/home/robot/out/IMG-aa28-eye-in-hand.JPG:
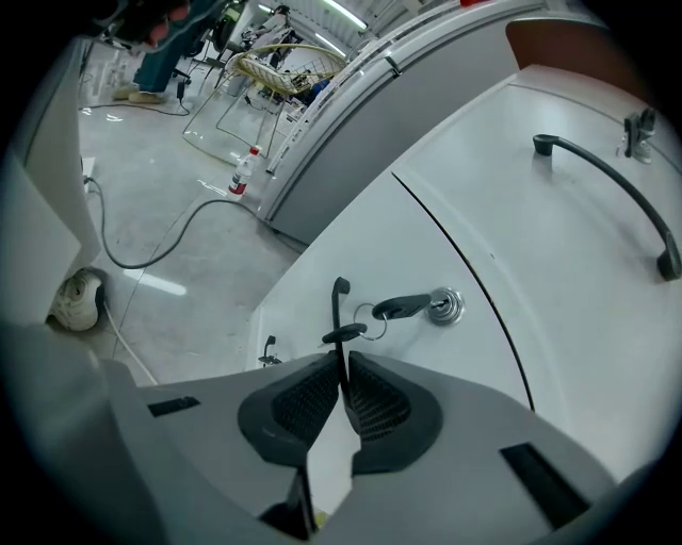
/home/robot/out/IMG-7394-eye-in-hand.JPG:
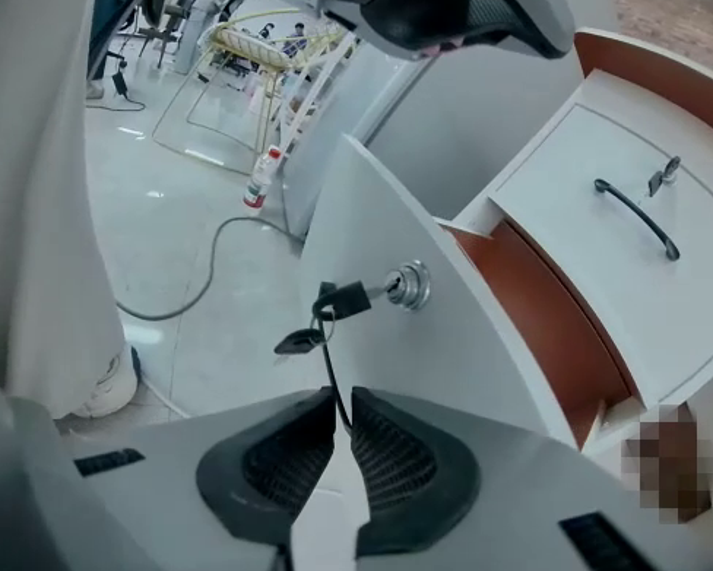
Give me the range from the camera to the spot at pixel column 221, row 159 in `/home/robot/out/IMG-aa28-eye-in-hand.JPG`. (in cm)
59.9 centimeters
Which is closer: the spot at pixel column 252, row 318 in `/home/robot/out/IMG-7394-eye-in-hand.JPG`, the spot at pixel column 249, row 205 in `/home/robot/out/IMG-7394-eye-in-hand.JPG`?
The spot at pixel column 252, row 318 in `/home/robot/out/IMG-7394-eye-in-hand.JPG`
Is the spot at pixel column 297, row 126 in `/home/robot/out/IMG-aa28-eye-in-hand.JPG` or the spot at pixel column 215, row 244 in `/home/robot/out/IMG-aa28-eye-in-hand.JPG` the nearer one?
The spot at pixel column 215, row 244 in `/home/robot/out/IMG-aa28-eye-in-hand.JPG`
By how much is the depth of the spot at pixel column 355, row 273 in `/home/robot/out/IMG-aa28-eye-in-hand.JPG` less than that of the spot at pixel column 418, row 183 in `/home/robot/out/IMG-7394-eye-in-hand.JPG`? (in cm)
50.3 centimeters
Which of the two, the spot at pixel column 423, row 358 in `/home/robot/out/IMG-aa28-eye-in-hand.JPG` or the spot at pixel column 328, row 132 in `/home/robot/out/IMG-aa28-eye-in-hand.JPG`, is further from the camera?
The spot at pixel column 328, row 132 in `/home/robot/out/IMG-aa28-eye-in-hand.JPG`
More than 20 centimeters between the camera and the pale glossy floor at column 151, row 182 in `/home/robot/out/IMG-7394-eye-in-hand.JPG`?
Yes
